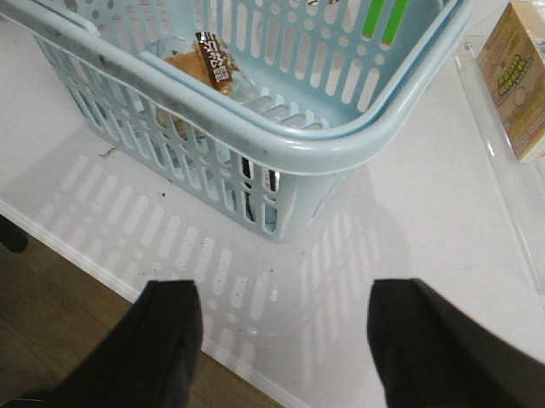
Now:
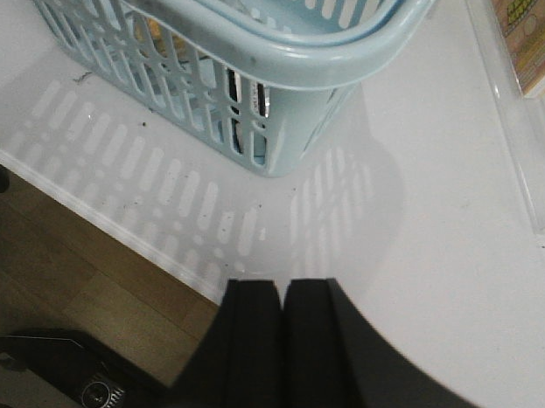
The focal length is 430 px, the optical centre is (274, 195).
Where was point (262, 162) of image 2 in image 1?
[273, 229]
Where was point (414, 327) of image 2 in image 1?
hidden
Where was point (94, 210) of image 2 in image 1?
[115, 278]
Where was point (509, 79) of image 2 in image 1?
[504, 146]
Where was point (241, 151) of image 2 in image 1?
[253, 219]
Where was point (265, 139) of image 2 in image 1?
[275, 210]
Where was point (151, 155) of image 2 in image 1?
[169, 224]
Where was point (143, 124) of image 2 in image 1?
[163, 194]
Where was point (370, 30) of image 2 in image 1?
[367, 122]
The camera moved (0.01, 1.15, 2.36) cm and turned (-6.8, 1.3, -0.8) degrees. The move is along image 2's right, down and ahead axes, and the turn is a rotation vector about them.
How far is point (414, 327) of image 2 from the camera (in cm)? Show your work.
Same point in image 1: hidden, so can't triangulate
Estimated depth: about 33.0 cm
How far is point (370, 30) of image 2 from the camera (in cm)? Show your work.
Same point in image 1: (367, 122)
Lens distortion: small
Without the rotation = (367, 122) rotated by (6.8, -1.3, 0.8) degrees = (361, 70)
Parallax in y = 70 - 30 = 40 px
Pixels from centre = 70 - 195 = -125 px
Depth = (focal length * move down - pixels from centre * move ahead) / parallax = (430 * 1.15 - (-125) * 2.36) / 40 = (494.5 - (-295)) / 40 = 789.5 / 40 = 19.7 cm
